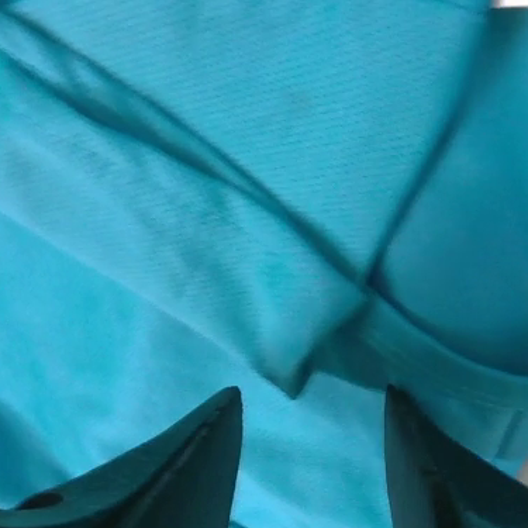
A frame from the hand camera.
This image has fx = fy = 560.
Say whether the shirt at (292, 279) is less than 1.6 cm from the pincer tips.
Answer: No
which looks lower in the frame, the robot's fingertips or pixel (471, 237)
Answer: The robot's fingertips
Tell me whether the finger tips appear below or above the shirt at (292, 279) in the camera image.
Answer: Below
